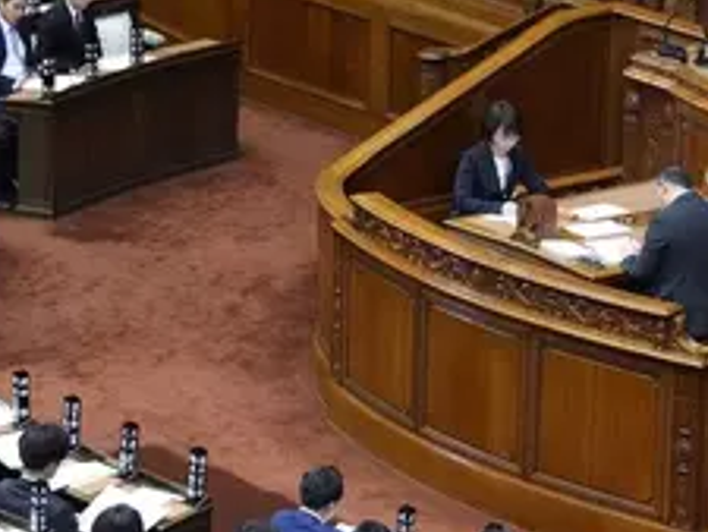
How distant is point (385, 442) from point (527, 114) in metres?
2.77

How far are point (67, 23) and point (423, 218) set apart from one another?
3.71m

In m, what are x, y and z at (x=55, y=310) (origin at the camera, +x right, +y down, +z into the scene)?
(-1.58, 0.23, 19.16)

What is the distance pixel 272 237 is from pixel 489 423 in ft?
13.3

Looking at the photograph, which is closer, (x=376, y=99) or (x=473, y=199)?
(x=473, y=199)

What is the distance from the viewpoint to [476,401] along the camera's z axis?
54.4 ft

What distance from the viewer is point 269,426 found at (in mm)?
17690

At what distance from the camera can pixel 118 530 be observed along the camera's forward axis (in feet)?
42.4

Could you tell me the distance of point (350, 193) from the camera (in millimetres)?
17922

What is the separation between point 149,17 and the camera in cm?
2355

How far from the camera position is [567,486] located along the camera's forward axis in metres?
16.2

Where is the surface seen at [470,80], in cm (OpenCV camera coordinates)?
(61, -97, 1898)

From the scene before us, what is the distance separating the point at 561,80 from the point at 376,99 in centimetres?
281

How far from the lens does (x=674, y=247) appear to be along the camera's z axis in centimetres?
1637

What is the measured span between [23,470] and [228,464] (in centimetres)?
293

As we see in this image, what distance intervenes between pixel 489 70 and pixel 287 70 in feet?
12.4

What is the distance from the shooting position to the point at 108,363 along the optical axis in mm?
18411

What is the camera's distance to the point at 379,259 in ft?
55.8

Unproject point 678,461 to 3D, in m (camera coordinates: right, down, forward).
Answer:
(1.42, 0.85, 15.83)
